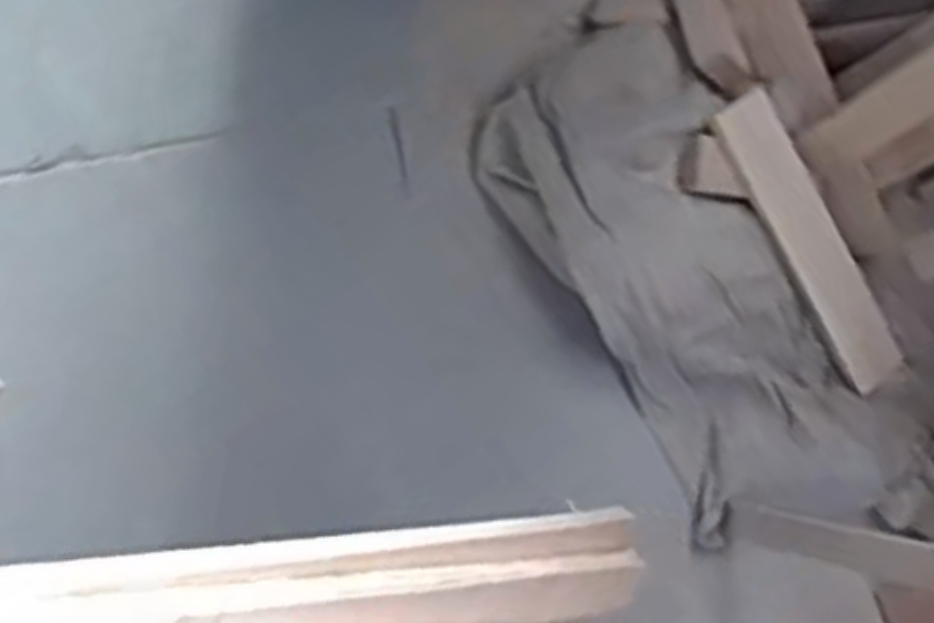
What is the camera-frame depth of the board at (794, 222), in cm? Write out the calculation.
Edges: (731, 101), (885, 382)
True span across the line of sight ≈ 34.6 cm
Span in pixels = √((885 − 731)² + (382 − 101)²) = 320 px
Focal length ≈ 1270 px
Depth = focal length × true span ÷ span in pixels = 1270 × 34.6 ÷ 320 = 137.3 cm
